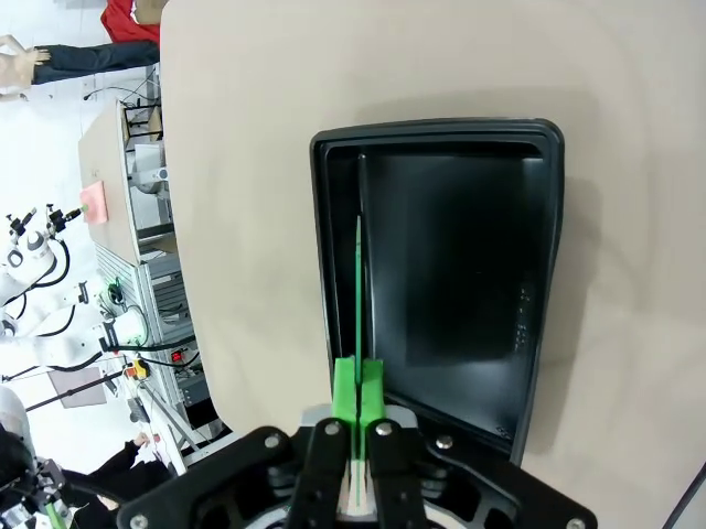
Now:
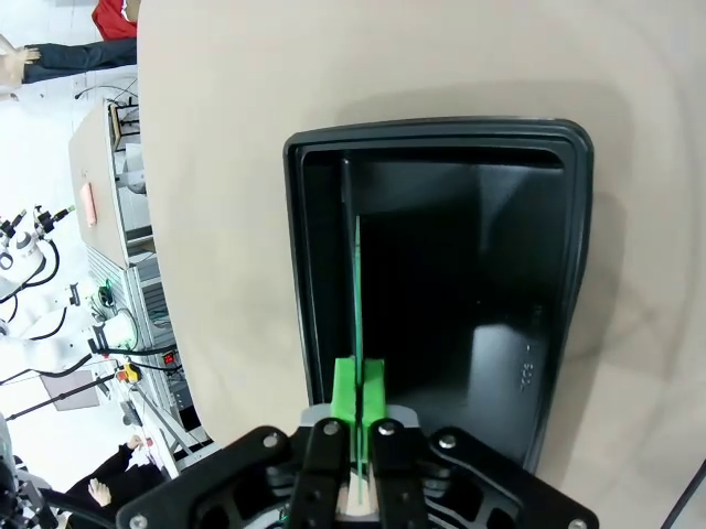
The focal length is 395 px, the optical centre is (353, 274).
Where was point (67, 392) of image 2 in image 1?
[75, 389]
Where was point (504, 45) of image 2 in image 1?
[497, 57]
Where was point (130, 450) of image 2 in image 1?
[137, 447]
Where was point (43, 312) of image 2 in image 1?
[52, 309]
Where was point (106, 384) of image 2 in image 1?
[113, 381]
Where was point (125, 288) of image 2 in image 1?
[135, 285]
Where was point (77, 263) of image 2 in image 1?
[86, 262]
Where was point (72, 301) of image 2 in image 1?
[80, 299]
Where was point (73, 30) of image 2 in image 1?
[82, 32]
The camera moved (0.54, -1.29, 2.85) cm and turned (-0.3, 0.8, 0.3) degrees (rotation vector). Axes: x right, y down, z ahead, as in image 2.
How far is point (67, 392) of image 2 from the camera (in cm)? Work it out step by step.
Same point in image 1: (75, 389)
Lens distortion: too large to triangulate
Depth ≈ 182.8 cm
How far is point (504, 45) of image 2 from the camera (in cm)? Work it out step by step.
Same point in image 1: (497, 57)
Lens distortion: too large to triangulate
Depth ≈ 12.6 cm
